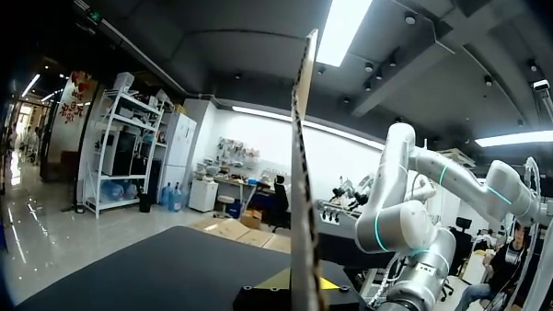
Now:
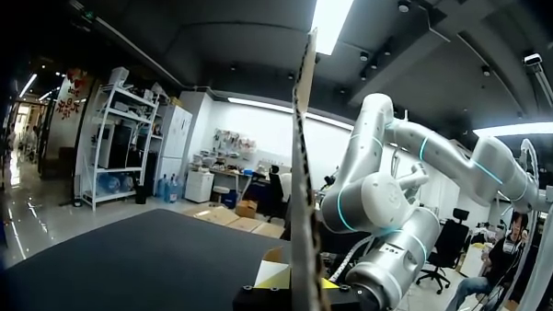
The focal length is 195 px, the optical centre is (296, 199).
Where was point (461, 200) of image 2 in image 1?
[463, 209]
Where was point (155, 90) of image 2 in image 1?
[159, 97]
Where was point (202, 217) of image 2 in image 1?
[213, 232]
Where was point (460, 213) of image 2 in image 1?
[463, 222]
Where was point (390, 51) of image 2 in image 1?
[395, 63]
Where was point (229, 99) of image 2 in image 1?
[233, 108]
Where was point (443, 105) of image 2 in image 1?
[446, 115]
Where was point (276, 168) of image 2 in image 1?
[281, 179]
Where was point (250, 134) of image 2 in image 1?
[254, 144]
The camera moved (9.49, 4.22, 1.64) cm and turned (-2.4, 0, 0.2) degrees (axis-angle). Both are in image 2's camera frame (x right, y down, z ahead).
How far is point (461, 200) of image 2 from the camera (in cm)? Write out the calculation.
Same point in image 1: (463, 209)
Lens distortion: too large to triangulate
Depth by eye ≈ 469.3 cm
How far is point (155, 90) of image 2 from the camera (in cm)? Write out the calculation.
Same point in image 1: (159, 97)
Lens distortion: too large to triangulate
Depth by eye ≈ 254.2 cm
